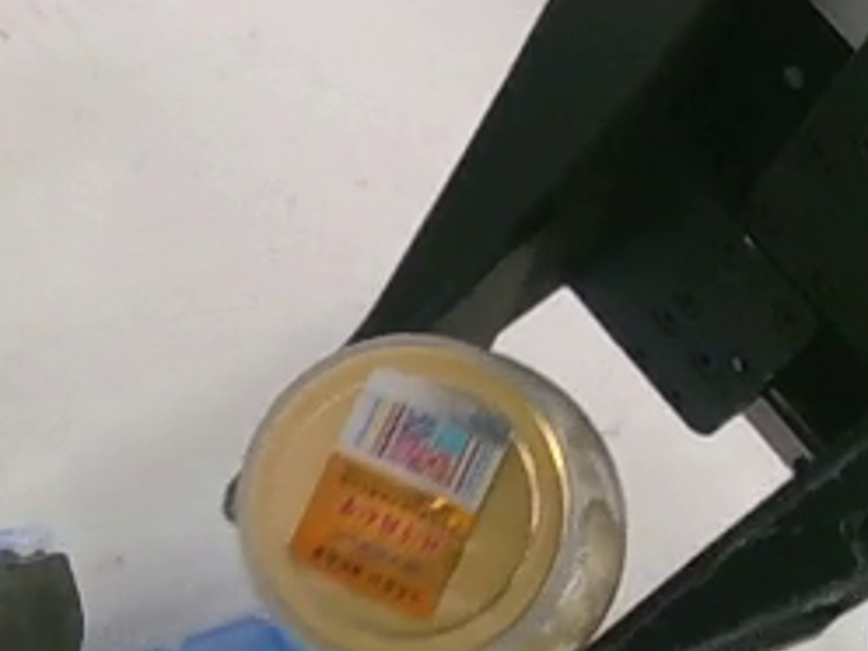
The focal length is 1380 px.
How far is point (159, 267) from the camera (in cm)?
44.7
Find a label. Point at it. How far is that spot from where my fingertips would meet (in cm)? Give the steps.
Where the fingertips would meet: pixel (467, 583), depth ≈ 14.9 cm
Label: pixel (407, 481), depth ≈ 15.8 cm
Forward = object depth - fingertip depth = 15.8 - 14.9 = 0.9 cm
Right of the fingertips ≈ -0.7 cm
Down from the fingertips ≈ -1.1 cm
Straight-line distance = √(forward² + right² + down²) = √(0.9² + (-0.7)² + (-1.1)²) = 1.6 cm
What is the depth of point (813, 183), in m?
0.19
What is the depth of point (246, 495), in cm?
16.0
